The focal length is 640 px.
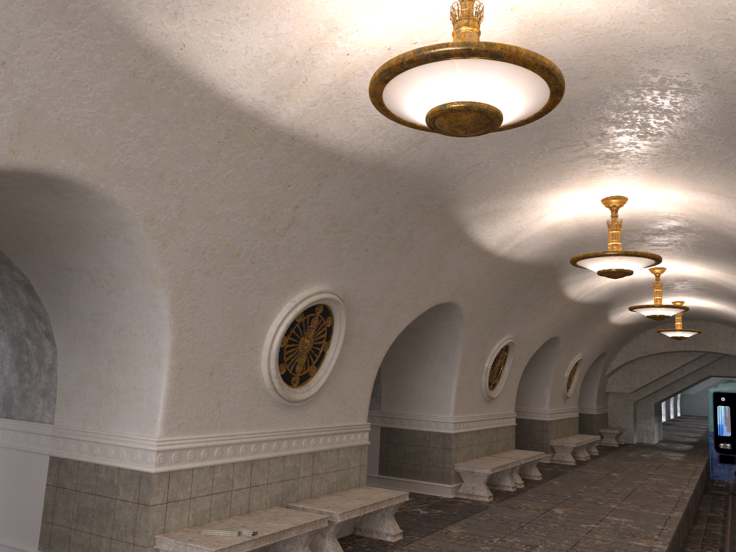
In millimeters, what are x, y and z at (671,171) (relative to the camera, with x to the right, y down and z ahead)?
(3013, -1038, 6324)

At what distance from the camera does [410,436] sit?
34.0ft

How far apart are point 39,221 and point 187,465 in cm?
220

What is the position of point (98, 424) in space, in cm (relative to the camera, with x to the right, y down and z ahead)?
(-224, 123, 529)

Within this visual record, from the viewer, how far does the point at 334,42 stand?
13.0 ft

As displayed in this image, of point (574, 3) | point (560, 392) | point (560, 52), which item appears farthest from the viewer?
point (560, 392)

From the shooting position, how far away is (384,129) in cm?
505

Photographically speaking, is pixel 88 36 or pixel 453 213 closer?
pixel 88 36

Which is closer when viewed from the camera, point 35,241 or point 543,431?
point 35,241

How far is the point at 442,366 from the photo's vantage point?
33.4 feet

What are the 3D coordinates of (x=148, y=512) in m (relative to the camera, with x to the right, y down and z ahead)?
(-1.67, 1.80, 4.85)

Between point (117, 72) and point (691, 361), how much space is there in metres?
21.1

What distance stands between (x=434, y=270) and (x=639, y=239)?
12.2 feet

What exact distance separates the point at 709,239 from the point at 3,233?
8.43 metres

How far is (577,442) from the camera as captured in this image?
15.1 metres

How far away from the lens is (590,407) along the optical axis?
20.4m

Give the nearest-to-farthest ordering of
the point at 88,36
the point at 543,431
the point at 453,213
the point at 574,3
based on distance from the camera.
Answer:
the point at 88,36 < the point at 574,3 < the point at 453,213 < the point at 543,431

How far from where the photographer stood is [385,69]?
3077 mm

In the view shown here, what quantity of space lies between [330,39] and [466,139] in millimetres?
1994

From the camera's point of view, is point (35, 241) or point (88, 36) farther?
point (35, 241)

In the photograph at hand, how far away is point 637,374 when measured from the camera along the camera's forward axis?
2118cm

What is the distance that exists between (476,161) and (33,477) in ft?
16.1

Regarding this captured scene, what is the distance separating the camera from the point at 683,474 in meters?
14.1
